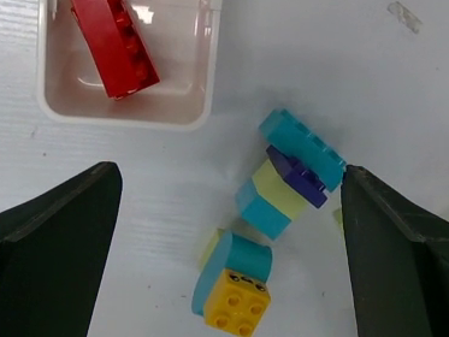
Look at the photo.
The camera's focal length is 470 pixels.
Looking at the picture, is the red brick @ (112,53) down or up from the cyan-and-yellow brick @ (232,278)? Just say which.

Up

On the image's horizontal axis, does the cyan-and-yellow brick @ (232,278) fall left or right of the red brick @ (112,53)?

Right

Would a 0.068 metres advance of the gripper leave its fingertips short of the spot where they're even with the red brick @ (112,53)? (Y/N)

Y

